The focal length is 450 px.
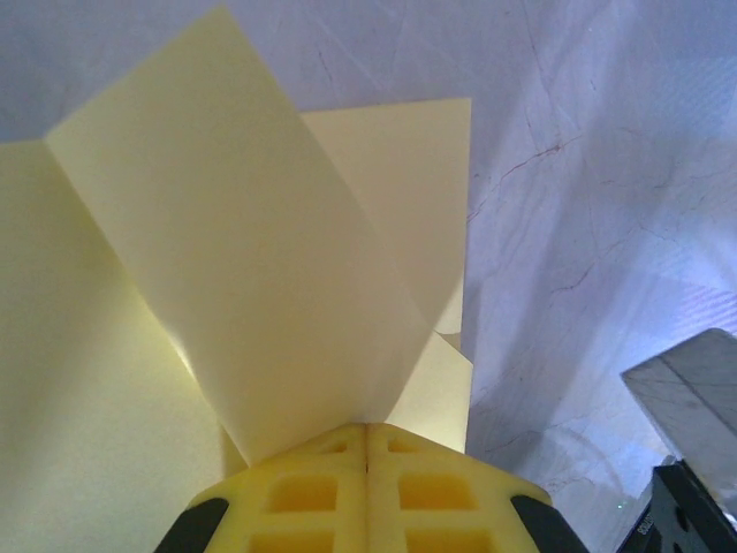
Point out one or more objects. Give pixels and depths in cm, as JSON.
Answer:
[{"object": "paper", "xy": [253, 254], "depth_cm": 6.5}]

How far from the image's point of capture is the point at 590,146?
0.133 metres

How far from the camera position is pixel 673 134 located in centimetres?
18.0

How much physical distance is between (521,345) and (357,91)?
0.093 meters

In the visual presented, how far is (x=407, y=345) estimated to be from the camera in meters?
0.094

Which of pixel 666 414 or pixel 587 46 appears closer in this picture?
pixel 666 414

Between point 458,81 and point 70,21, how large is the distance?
0.065 metres

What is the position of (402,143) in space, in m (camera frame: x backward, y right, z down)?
(-0.081, 0.007, -0.024)

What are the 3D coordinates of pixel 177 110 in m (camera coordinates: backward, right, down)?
(-0.053, -0.022, -0.020)

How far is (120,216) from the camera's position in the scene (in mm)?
52

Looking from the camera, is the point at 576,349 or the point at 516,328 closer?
the point at 516,328

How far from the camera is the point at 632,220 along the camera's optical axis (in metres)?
0.173

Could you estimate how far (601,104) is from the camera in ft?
0.429

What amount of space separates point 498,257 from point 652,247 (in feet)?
0.420

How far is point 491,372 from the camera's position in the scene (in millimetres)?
125

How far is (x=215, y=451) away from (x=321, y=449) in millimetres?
18

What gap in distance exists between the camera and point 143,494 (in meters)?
0.064

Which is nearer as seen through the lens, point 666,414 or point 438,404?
point 666,414
